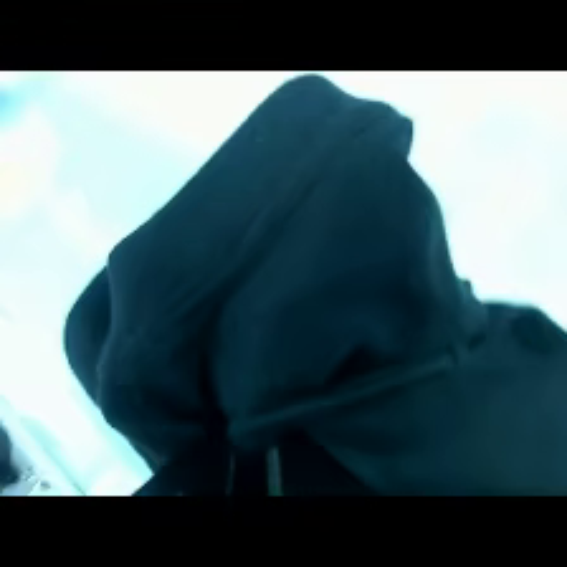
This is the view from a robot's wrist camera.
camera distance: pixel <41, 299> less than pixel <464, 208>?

No

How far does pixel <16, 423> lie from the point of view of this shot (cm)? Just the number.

56.2

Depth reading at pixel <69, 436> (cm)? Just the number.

53.2

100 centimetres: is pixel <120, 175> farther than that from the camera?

No

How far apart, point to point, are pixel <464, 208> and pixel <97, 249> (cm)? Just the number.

32.4

